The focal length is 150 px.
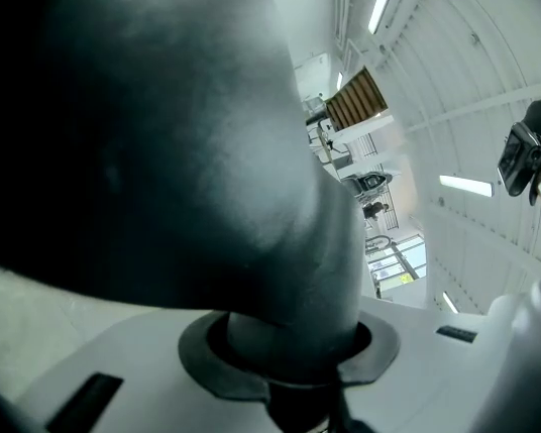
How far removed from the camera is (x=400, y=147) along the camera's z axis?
2974mm

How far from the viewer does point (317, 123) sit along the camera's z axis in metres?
4.180

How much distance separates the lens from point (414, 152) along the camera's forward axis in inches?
107.35

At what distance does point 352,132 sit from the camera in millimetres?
3401

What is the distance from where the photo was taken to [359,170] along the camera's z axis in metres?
3.313

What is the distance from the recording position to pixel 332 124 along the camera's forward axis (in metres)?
4.020

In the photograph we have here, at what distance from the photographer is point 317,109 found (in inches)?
158.80

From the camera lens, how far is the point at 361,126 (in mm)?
3161

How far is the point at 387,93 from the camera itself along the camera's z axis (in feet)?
8.229
